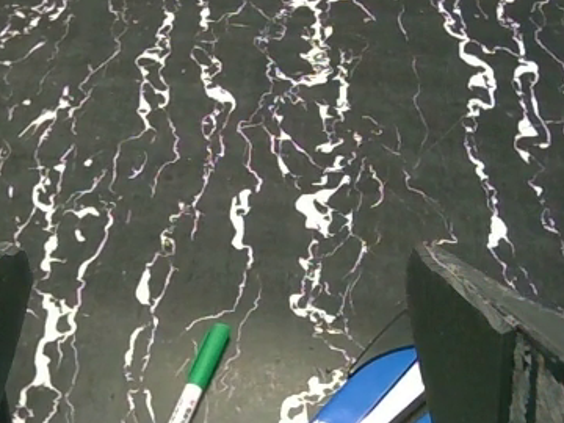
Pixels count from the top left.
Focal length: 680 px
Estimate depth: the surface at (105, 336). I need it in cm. approx. 41.7 centimeters
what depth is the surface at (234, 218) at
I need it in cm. approx. 47.6 centimeters
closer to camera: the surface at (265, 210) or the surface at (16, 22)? the surface at (265, 210)
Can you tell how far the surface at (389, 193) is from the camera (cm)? approx. 49.5 centimeters
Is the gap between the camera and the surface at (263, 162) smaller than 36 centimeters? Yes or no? no
